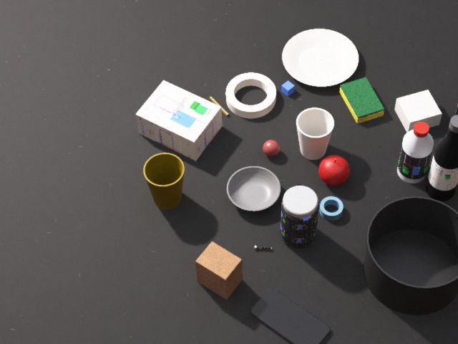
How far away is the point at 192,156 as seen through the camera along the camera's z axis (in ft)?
7.036

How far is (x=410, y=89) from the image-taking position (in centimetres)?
225.2

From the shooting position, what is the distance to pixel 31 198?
210.7 centimetres

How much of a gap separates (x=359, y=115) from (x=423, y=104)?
0.139 meters

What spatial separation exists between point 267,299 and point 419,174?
1.383 feet

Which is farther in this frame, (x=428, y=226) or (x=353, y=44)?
(x=353, y=44)

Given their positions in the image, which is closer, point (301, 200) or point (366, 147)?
point (301, 200)

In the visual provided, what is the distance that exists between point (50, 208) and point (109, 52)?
43.7 centimetres

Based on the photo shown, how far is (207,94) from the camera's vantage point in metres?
2.257

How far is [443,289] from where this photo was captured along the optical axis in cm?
185.7

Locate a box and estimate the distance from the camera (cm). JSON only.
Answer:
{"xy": [219, 270], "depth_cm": 190.7}

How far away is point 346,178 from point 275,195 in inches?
5.86

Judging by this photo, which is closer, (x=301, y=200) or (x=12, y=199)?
(x=301, y=200)

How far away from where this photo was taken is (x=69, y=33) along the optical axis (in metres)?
2.372

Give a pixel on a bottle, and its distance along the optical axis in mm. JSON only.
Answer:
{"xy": [415, 154], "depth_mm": 2025}

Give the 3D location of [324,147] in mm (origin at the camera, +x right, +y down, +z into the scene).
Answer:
(200, -52, 2114)

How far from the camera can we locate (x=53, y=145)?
7.170ft

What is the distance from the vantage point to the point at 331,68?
2287mm

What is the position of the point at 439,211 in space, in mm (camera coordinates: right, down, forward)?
(410, 77, 1962)
